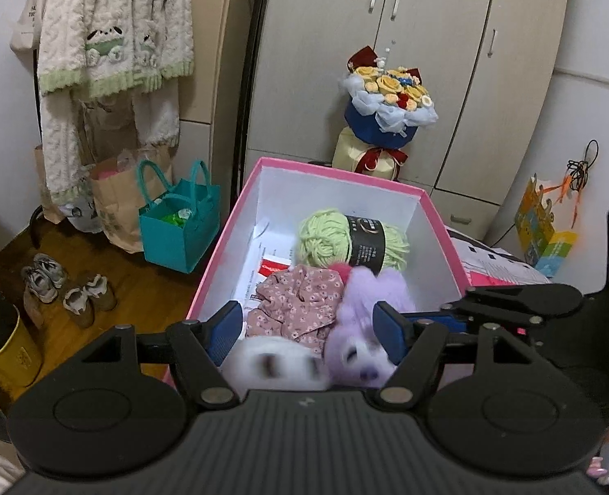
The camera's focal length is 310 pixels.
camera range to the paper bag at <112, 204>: 87 centimeters
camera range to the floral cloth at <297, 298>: 27 centimeters
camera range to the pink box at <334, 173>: 35 centimeters
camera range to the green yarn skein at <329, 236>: 32 centimeters
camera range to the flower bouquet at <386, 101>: 65 centimeters
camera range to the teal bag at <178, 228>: 84 centimeters
